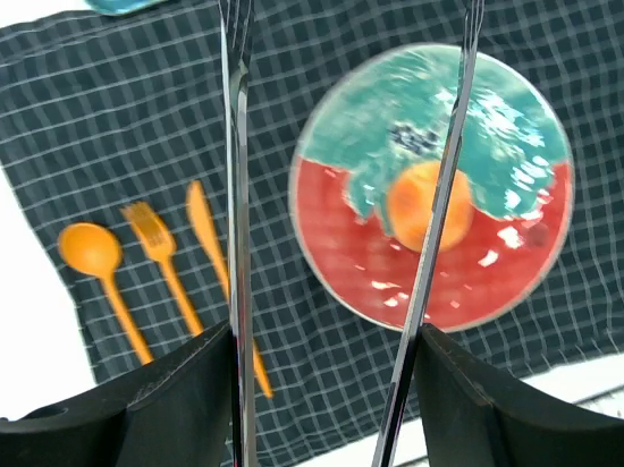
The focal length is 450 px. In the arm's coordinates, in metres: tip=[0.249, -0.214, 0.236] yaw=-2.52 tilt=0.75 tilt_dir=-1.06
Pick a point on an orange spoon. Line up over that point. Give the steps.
Orange spoon: at (91, 249)
Going straight down, the gripper lands at: (311, 265)
Error right in the picture ≈ -0.171 m
Error up in the picture ≈ 0.010 m
Picture right, in the arm's axes = (cos(yaw), sin(yaw)) = (cos(-2.52), sin(-2.52)) = (-0.813, -0.582)
Picture up, in the arm's axes = (-sin(yaw), cos(yaw)) = (0.582, -0.813)
Move = error right * picture right + error up * picture up = -0.171 * (-0.813, -0.582) + 0.010 * (0.582, -0.813) = (0.145, 0.091) m
New position = tip + move = (0.249, -0.214) + (0.145, 0.091) = (0.394, -0.123) m
Length of the move = sqrt(0.145^2 + 0.091^2) = 0.171 m
Lined up already (within 0.02 m)? 0.171 >= 0.02, so no
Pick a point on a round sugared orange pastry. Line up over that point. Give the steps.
Round sugared orange pastry: at (411, 193)
Going straight down, the gripper lands at: (311, 265)
Error right in the picture ≈ 0.071 m
Error up in the picture ≈ 0.055 m
Picture right, in the arm's axes = (cos(yaw), sin(yaw)) = (cos(-2.52), sin(-2.52)) = (-0.813, -0.582)
Picture up, in the arm's axes = (-sin(yaw), cos(yaw)) = (0.582, -0.813)
Move = error right * picture right + error up * picture up = 0.071 * (-0.813, -0.582) + 0.055 * (0.582, -0.813) = (-0.026, -0.086) m
New position = tip + move = (0.249, -0.214) + (-0.026, -0.086) = (0.223, -0.300) m
Length of the move = sqrt((-0.026)^2 + (-0.086)^2) = 0.090 m
Lined up already (within 0.02 m)? 0.090 >= 0.02, so no
